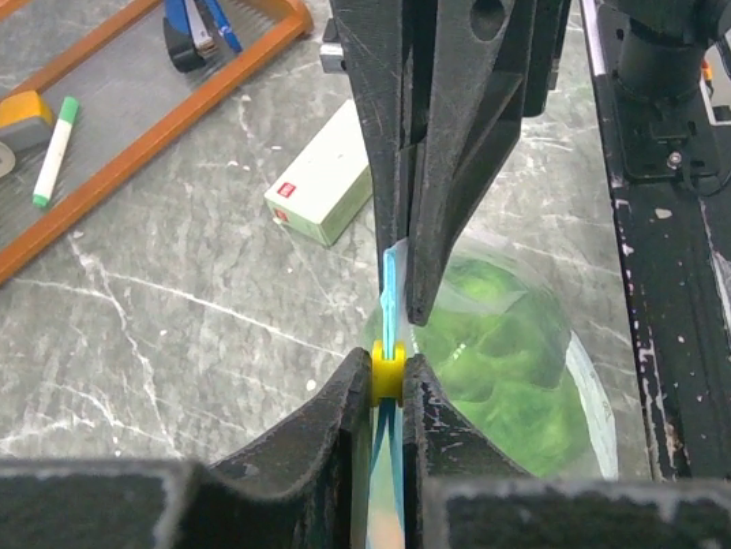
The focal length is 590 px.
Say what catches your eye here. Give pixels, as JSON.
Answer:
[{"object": "zipper", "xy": [389, 299]}]

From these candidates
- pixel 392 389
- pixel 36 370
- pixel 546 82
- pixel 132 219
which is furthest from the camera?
pixel 132 219

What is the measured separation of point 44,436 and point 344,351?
9.05 inches

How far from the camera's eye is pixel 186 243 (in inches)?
19.87

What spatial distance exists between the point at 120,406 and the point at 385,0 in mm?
392

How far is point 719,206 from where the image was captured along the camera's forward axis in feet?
1.346

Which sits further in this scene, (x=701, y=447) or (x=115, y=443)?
(x=115, y=443)

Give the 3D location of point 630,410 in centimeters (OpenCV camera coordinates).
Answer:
(17.1, 8.7, 36.3)

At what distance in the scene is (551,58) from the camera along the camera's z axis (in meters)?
0.172

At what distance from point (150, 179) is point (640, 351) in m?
0.434

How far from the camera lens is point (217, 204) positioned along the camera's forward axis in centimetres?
51.9

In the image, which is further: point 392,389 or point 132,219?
point 132,219

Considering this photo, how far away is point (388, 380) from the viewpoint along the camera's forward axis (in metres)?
0.129

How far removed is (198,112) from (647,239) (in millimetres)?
402

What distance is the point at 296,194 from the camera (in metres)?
0.460

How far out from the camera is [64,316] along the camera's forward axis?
1.625ft

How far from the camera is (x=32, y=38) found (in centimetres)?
68.8

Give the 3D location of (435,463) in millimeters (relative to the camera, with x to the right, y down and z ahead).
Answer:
(10, 26, 79)
